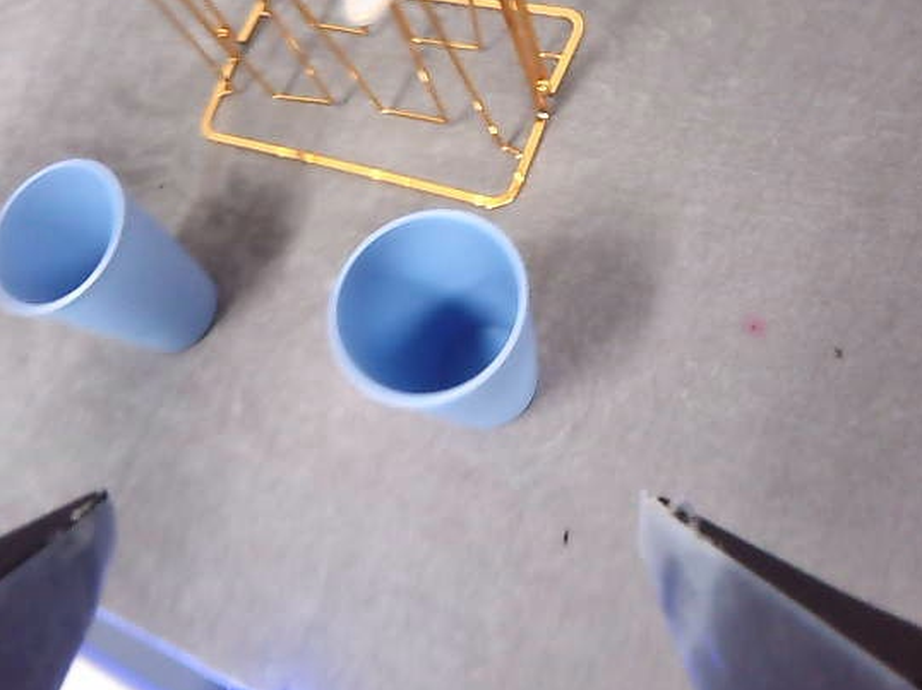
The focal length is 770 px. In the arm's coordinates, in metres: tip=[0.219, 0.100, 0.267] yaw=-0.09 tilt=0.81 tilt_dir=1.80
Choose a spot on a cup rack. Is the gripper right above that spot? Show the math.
Cup rack: at (348, 163)
Where the gripper would land: (561, 617)
Gap right in the picture ≈ -0.107 m
Gap up in the picture ≈ 0.263 m
Picture right, in the arm's axes = (cos(yaw), sin(yaw)) = (cos(-0.09), sin(-0.09)) = (0.996, -0.090)
Picture up, in the arm's axes = (-sin(yaw), cos(yaw)) = (0.090, 0.996)
Move = gap right · picture right + gap up · picture up = -0.107 · (0.996, -0.090) + 0.263 · (0.090, 0.996) = (-0.083, 0.272) m
New position = tip + move = (0.219, 0.100) + (-0.083, 0.272) = (0.136, 0.372) m
Distance to move = √((-0.083)² + 0.272²) = 0.284 m
Lined up (within 0.02 m)? 0.284 ≥ 0.02, so no
